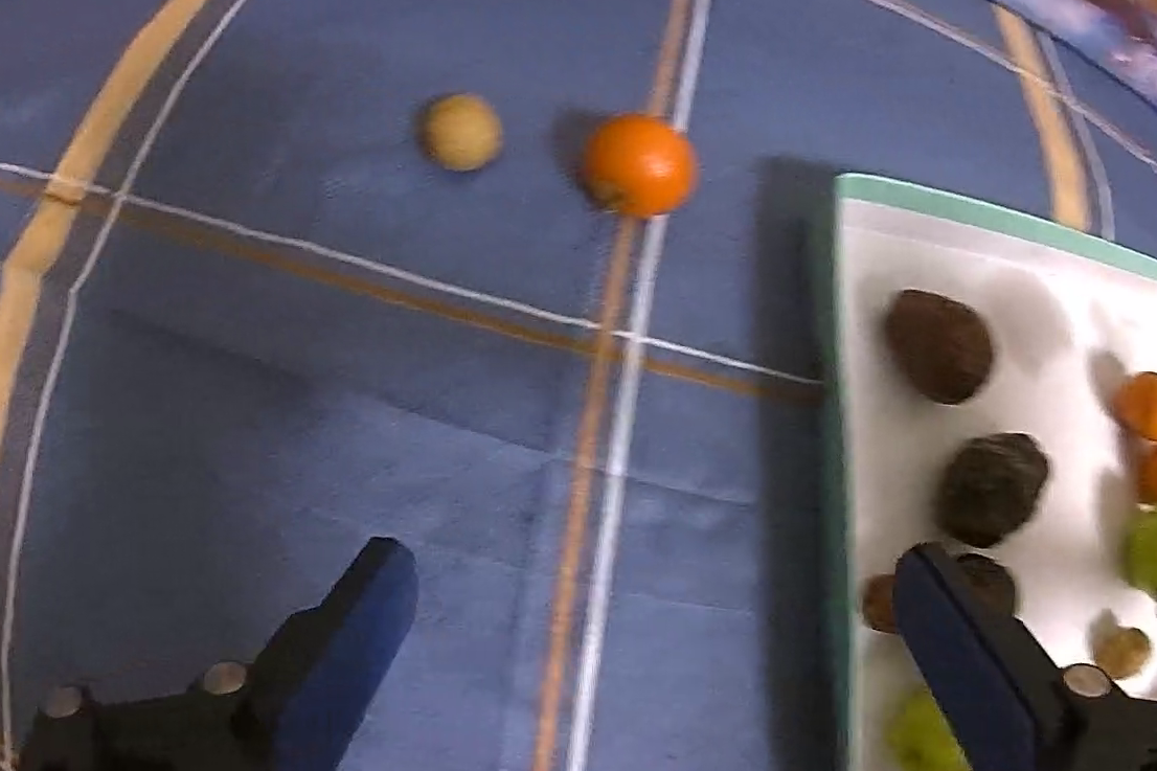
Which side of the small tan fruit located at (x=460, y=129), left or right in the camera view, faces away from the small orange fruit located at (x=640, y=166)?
left
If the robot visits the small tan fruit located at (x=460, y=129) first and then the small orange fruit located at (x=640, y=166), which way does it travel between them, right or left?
right
